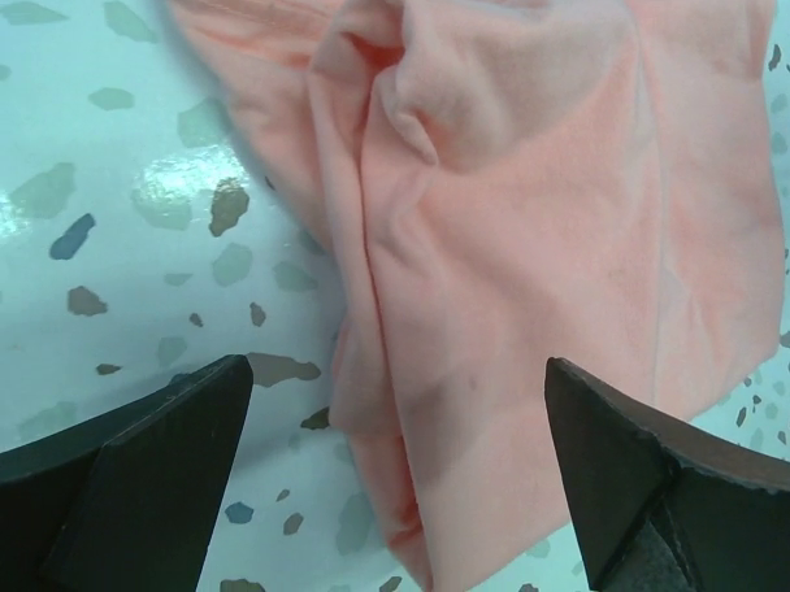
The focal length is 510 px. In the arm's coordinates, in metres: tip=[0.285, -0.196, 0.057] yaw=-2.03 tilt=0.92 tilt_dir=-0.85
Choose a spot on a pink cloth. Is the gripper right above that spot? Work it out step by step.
Pink cloth: pixel (524, 156)
Where the gripper would land: (372, 358)
Gap right in the picture ≈ 0.059 m
Gap up in the picture ≈ 0.072 m
Picture right, in the arm's axes = (cos(yaw), sin(yaw)) = (cos(-2.03), sin(-2.03)) = (-0.443, -0.896)
Picture up, in the arm's axes = (-sin(yaw), cos(yaw)) = (0.896, -0.443)
Move = gap right × picture right + gap up × picture up = 0.059 × (-0.443, -0.896) + 0.072 × (0.896, -0.443) = (0.038, -0.085) m
Target = tip + move = (0.285, -0.196) + (0.038, -0.085) = (0.323, -0.281) m
Distance to move = √(0.038² + (-0.085)²) = 0.093 m
Lined up (within 0.02 m)? 0.093 ≥ 0.02, so no
